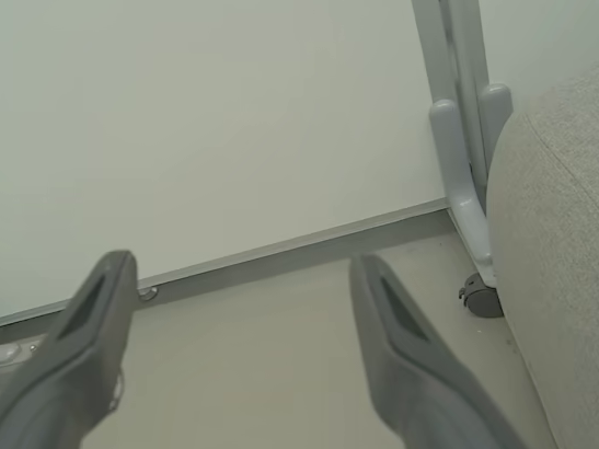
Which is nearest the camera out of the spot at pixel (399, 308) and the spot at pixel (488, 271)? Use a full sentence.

Of the spot at pixel (399, 308) and the spot at pixel (488, 271), the one in front from the camera's view is the spot at pixel (399, 308).

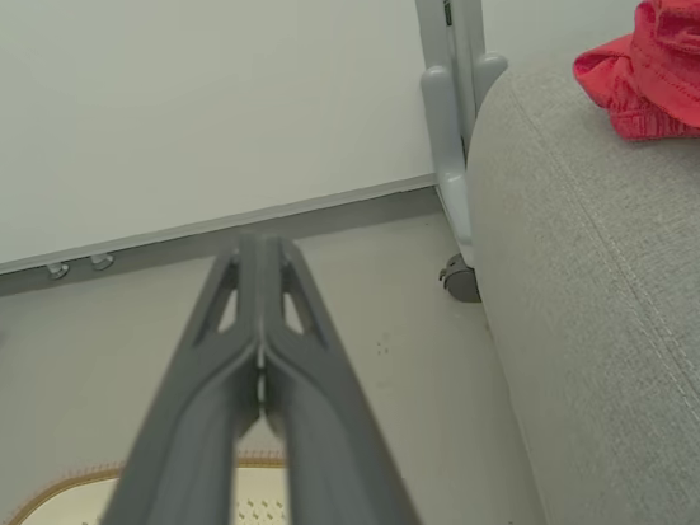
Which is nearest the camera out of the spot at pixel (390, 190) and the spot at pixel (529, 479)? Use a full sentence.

Of the spot at pixel (390, 190) and the spot at pixel (529, 479), the one in front from the camera's view is the spot at pixel (529, 479).

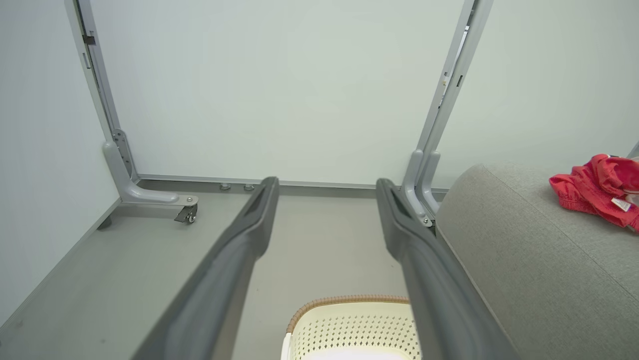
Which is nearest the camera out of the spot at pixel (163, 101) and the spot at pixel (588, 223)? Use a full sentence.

Of the spot at pixel (163, 101) and the spot at pixel (588, 223), the one in front from the camera's view is the spot at pixel (588, 223).

